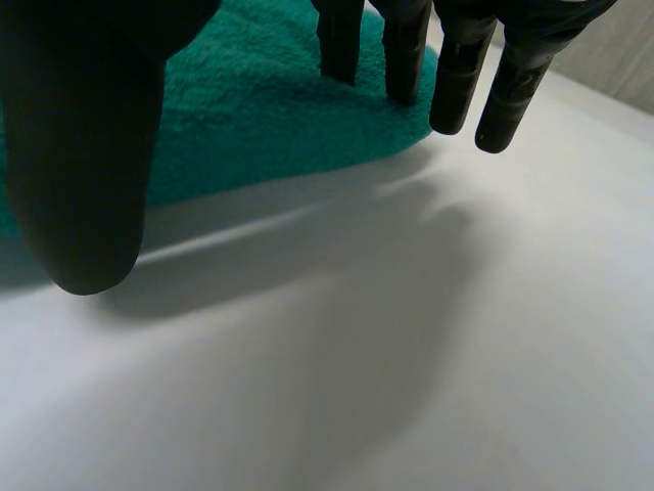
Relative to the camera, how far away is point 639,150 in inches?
14.74

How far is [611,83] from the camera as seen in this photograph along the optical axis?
499 millimetres

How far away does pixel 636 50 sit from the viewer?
1.555 ft

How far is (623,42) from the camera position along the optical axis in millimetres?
480

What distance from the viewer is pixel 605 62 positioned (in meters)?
0.498
